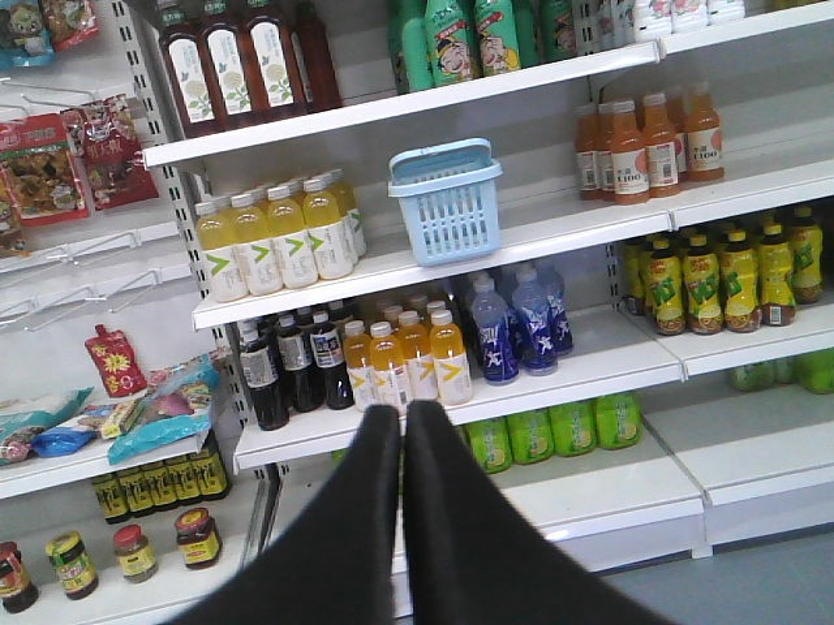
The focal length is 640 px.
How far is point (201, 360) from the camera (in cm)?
150.3
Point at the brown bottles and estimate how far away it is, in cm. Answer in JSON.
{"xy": [241, 65], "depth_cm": 108.7}
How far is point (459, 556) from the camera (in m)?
0.070
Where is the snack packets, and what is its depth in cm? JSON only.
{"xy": [46, 156], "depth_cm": 133.8}
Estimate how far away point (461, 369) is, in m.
1.231
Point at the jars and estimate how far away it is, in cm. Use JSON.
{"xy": [129, 554], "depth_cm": 130.6}
